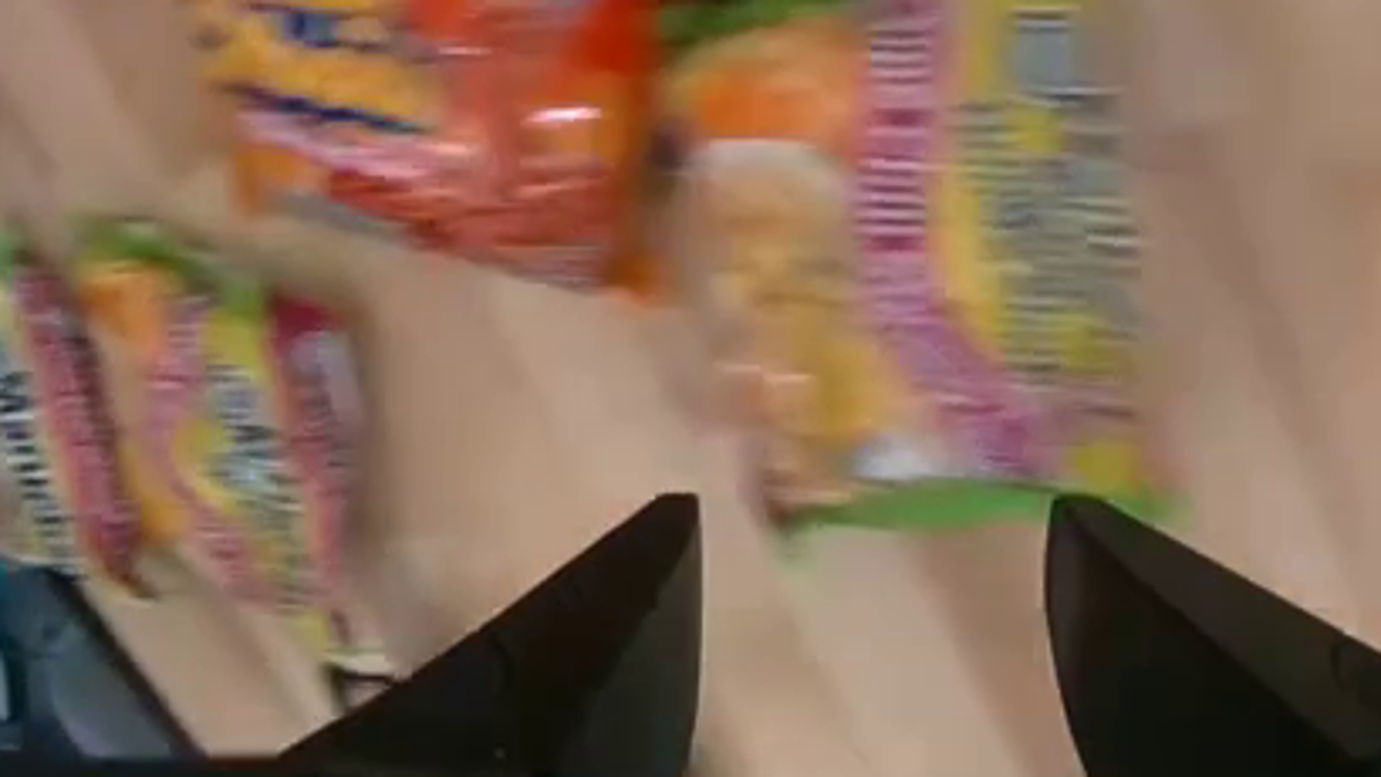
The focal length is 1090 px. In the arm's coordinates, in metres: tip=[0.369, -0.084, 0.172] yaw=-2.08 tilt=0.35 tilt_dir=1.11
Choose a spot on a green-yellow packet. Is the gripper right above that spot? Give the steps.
Green-yellow packet: at (933, 217)
Where the gripper would land: (1055, 210)
Offset right in the image ≈ -0.027 m
Offset up in the image ≈ -0.003 m
Image right, in the arm's axes = (cos(yaw), sin(yaw)) = (cos(-2.08), sin(-2.08)) = (-0.487, -0.873)
Image up, in the arm's axes = (-sin(yaw), cos(yaw)) = (0.873, -0.487)
Move = offset right × image right + offset up × image up = -0.027 × (-0.487, -0.873) + (-0.003) × (0.873, -0.487) = (0.011, 0.025) m
Goal = tip + move = (0.369, -0.084) + (0.011, 0.025) = (0.380, -0.059) m
Length of the move = √(0.011² + 0.025²) = 0.027 m
Lined up (within 0.02 m)? 0.027 ≥ 0.02, so no
